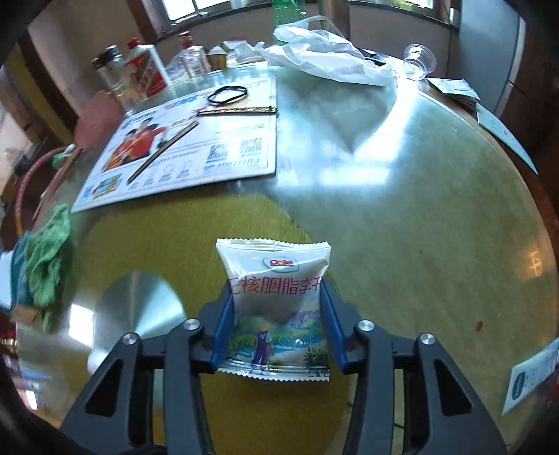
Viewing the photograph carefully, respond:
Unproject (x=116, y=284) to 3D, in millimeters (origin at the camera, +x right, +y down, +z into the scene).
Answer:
(-150, 49, 154)

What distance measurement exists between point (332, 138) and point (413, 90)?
0.209 metres

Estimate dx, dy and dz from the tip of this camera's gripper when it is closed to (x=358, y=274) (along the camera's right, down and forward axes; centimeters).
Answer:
(5.7, -0.5, 1.6)

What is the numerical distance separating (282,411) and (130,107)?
596 mm

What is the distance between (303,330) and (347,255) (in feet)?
0.230

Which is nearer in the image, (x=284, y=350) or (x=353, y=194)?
(x=284, y=350)

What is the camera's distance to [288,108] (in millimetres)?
228

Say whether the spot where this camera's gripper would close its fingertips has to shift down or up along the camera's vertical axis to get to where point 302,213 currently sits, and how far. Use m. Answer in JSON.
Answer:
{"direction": "up", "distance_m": 0.050}

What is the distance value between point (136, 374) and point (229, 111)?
27.1 centimetres

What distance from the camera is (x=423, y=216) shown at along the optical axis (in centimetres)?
15.5

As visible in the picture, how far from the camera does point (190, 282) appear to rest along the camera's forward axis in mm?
148

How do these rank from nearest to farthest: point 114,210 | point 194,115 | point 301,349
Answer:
point 301,349 < point 114,210 < point 194,115

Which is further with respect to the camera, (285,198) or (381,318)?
(285,198)

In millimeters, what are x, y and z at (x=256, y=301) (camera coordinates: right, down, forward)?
(-11, 37, 108)

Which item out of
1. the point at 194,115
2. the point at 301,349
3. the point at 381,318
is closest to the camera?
the point at 301,349

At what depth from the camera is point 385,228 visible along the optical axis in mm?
156

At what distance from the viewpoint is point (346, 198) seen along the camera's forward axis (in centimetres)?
17.0

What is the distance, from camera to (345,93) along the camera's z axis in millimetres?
235

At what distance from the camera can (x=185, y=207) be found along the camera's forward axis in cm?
18.0

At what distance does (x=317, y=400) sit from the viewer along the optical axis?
0.104 metres

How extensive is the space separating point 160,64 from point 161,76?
0.034 m

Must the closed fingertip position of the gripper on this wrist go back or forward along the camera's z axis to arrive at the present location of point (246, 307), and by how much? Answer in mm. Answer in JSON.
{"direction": "back", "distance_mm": 21}

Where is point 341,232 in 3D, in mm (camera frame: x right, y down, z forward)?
(48, 1, 159)

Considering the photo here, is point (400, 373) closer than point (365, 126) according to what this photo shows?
Yes

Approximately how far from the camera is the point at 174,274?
15.3 centimetres

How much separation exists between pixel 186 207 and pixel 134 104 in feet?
1.369

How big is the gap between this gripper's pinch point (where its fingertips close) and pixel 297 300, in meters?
0.022
